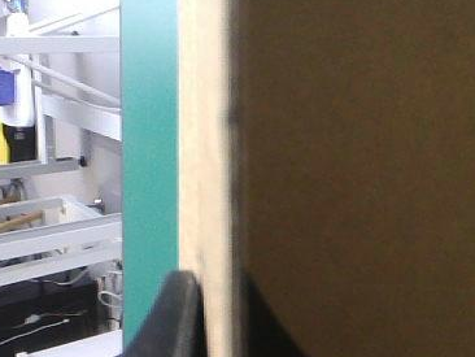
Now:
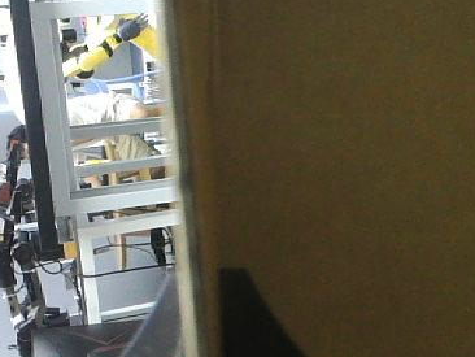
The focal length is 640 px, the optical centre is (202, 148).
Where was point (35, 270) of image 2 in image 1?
out of view
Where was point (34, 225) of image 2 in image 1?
out of view
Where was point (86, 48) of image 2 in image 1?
out of view
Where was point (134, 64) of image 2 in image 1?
out of view
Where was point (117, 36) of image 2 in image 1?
out of view
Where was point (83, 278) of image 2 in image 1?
out of view
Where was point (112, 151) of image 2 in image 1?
out of view
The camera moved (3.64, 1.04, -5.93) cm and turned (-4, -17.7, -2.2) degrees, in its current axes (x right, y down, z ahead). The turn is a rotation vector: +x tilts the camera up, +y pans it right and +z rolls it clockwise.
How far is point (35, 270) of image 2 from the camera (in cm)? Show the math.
Match in image 1: out of view, so can't triangulate
Depth by eye ≈ 205.6 cm
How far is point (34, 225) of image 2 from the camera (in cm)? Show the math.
Match in image 1: out of view, so can't triangulate
Depth by eye ≈ 194.7 cm
